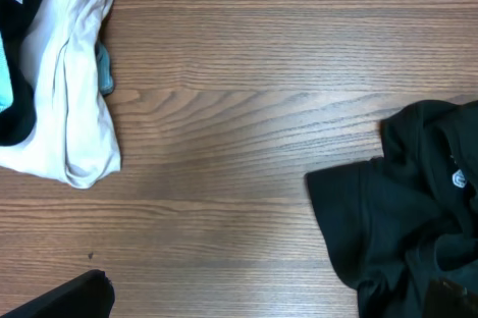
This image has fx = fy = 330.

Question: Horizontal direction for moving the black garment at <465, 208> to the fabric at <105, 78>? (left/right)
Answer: left

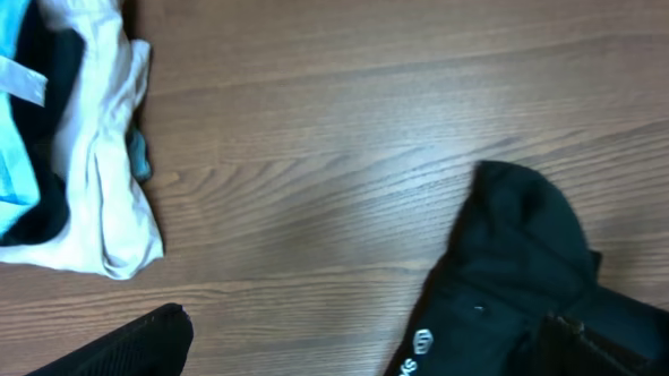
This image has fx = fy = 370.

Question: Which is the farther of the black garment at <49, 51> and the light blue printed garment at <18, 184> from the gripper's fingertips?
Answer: black garment

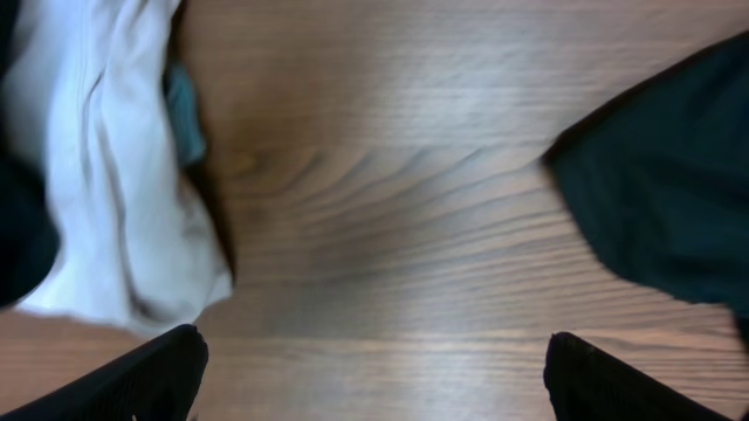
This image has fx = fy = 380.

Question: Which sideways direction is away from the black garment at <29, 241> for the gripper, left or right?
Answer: right

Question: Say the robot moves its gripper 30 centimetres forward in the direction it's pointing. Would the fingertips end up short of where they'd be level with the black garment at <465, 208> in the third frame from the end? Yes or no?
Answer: no

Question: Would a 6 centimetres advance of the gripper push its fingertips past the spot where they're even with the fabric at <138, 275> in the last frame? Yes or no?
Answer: no

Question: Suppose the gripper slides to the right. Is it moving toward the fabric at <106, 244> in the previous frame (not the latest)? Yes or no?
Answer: no

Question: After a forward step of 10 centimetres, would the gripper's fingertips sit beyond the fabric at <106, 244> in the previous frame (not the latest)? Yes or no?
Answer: no

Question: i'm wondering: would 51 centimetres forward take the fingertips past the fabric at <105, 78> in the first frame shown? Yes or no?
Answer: yes

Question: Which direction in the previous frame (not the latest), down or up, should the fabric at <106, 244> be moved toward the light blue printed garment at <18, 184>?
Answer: up

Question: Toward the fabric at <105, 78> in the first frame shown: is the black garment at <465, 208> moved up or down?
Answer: up

